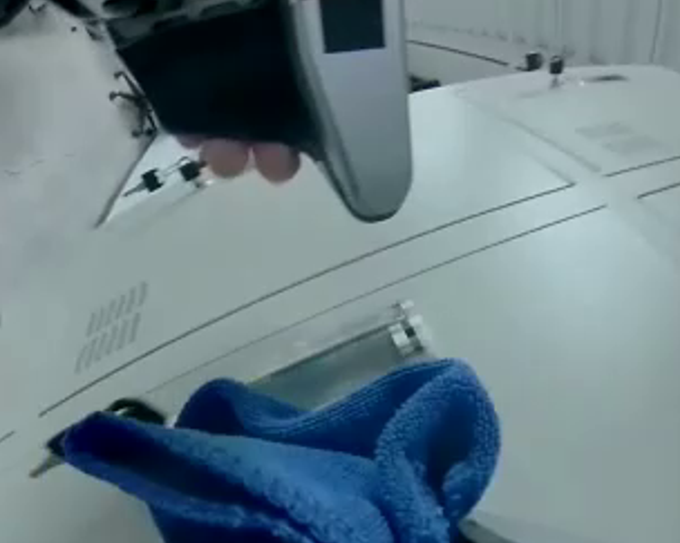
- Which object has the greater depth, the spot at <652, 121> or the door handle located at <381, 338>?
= spot at <652, 121>
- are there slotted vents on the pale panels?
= yes, there are groups of thin vent slots on them.
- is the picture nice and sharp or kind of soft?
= it's kind of soft and blurry, with a slightly washed-out look.
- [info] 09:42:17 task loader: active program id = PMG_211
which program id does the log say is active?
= the active program id is PMG_211.
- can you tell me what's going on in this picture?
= a blue cloth is held up near pale panels with vent slots and handles, while a grey and black device with some fingertips showing is at the top.
